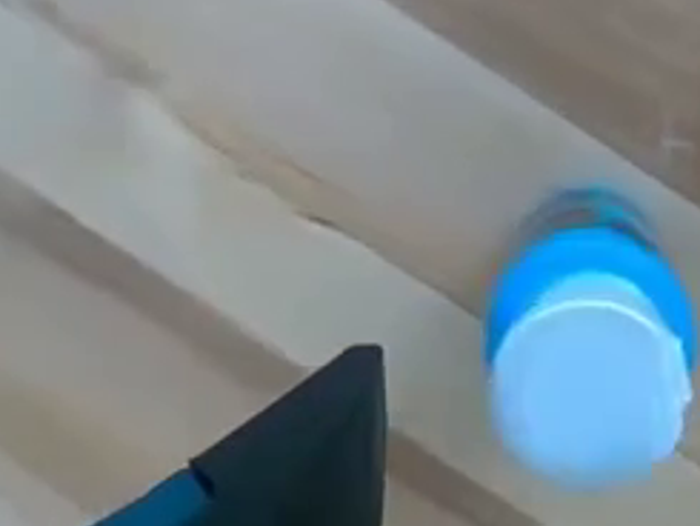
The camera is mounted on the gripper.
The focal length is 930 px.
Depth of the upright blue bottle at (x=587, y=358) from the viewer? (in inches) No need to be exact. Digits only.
5
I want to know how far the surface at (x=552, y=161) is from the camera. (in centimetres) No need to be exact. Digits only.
21
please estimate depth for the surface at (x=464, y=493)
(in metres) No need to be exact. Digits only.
0.24
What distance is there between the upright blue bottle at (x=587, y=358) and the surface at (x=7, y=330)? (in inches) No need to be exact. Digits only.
7
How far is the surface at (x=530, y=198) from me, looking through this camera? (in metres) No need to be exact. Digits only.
0.22
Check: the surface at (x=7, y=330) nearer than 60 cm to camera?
yes
